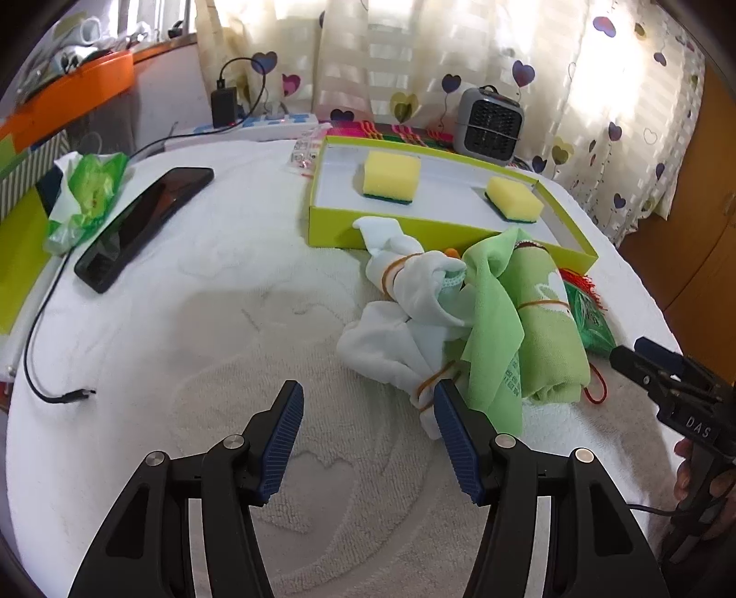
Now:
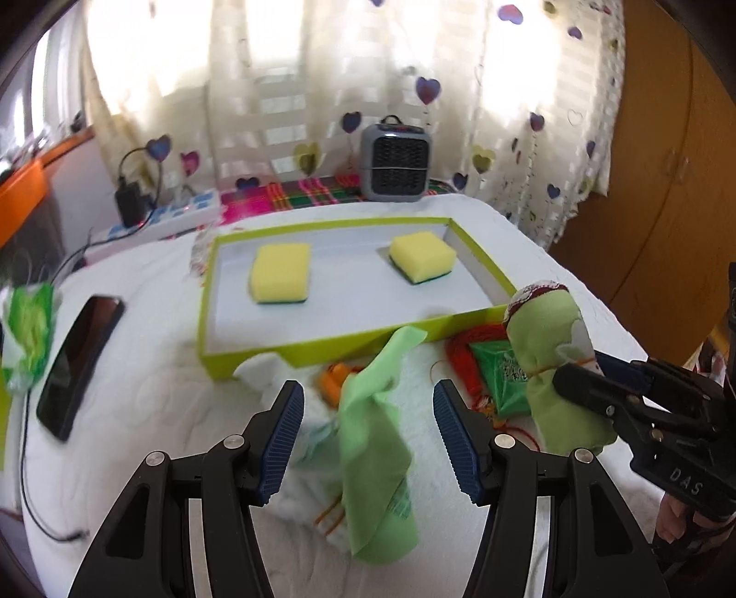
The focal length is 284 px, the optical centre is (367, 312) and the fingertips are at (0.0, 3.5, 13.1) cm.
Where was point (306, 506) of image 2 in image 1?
[414, 367]
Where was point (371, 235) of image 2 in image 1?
[468, 174]
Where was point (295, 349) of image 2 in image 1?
[409, 223]
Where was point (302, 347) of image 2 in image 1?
[417, 223]
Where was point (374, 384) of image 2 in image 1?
[502, 251]
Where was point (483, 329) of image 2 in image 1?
[565, 272]
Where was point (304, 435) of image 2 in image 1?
[435, 272]
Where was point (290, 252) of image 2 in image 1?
[401, 159]
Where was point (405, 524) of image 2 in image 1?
[515, 402]
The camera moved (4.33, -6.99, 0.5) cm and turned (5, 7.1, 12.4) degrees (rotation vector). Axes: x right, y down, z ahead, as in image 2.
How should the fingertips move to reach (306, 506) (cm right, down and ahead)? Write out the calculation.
In image 1: (414, 367)
Lens distortion: too large to triangulate
Estimated depth ≈ 12.2 cm
Right of the camera ≈ -3.2 cm
Down from the camera ≈ 10.2 cm
Offset = (right, down, depth) − fingertips = (-3.2, 10.2, 12.2) − (0.0, 3.5, 13.1) = (-3.2, 6.7, -0.9) cm
Between the fingers? no
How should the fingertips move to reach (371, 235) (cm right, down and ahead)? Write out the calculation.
In image 1: (468, 174)
Lens distortion: too large to triangulate
Estimated depth ≈ 31.5 cm
Right of the camera ≈ 0.5 cm
Down from the camera ≈ -8.8 cm
Offset = (right, down, depth) − fingertips = (0.5, -8.8, 31.5) − (0.0, 3.5, 13.1) = (0.5, -12.3, 18.4) cm
Between the fingers? no
